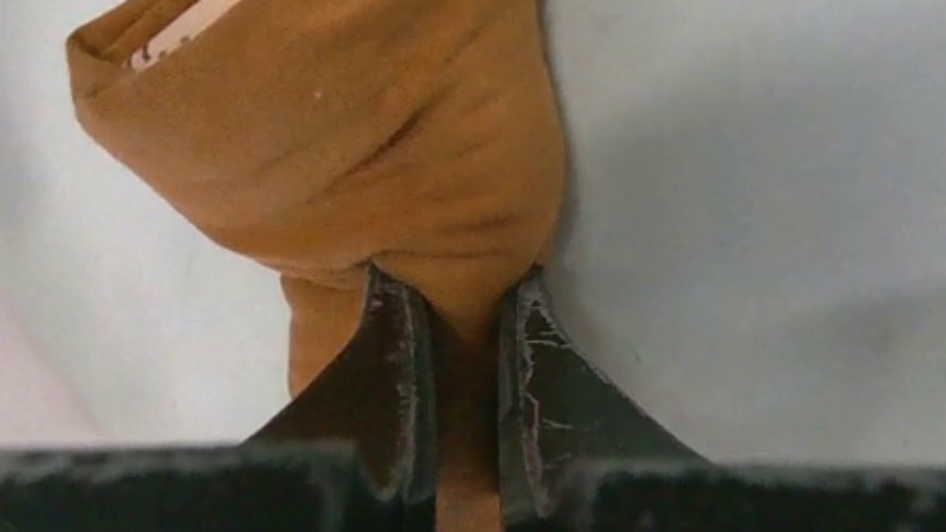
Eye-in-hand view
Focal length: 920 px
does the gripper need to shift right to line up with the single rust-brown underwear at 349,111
No.
